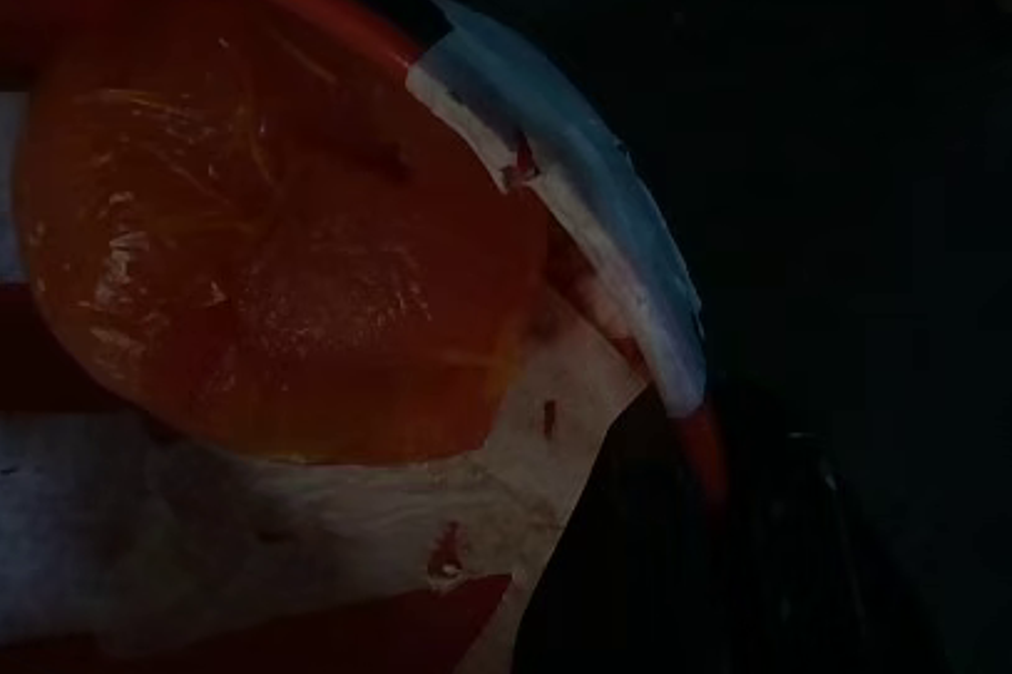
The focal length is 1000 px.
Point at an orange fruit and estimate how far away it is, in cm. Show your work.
Position in the image: (274, 254)
Edges: (30, 102), (508, 385)
Size in pixels = sqrt((508 - 30)^2 + (385 - 102)^2) = 555 px
True size: about 6.8 cm
Distance = focal length * true size / size in pixels = 1000 * 6.8 / 555 = 12.3 cm
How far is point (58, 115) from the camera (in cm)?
11.9
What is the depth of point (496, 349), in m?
0.127
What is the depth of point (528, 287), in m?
0.121
